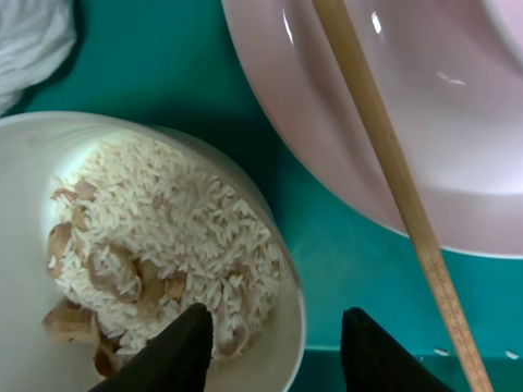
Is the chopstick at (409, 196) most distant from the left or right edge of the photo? left
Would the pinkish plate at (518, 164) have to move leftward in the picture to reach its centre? yes
